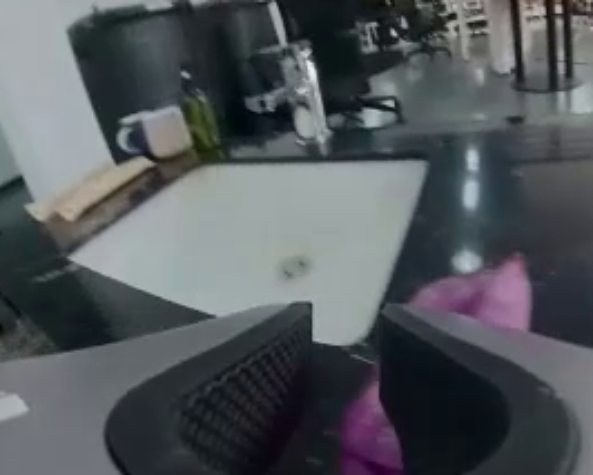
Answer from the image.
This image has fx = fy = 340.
(1) is pixel x=232, y=110 closer than 4000 mm to the camera
[A] No [B] Yes
Solution: [B]
(2) How much depth separates pixel x=297, y=54 from pixel x=134, y=23?
[A] 362 mm [B] 687 mm [C] 191 mm [D] 100 mm
Solution: [B]
(3) Estimate the real-world distance between pixel x=228, y=1 and pixel x=520, y=317.
[A] 3115 mm [B] 1470 mm [C] 2140 mm
Solution: [C]
(4) Depth estimate for pixel x=520, y=317, please.
[A] 153 mm [B] 331 mm
Solution: [A]
(5) how far away is pixel x=134, y=23 from pixel x=409, y=105
[A] 895 mm [B] 1843 mm [C] 3796 mm
Solution: [B]
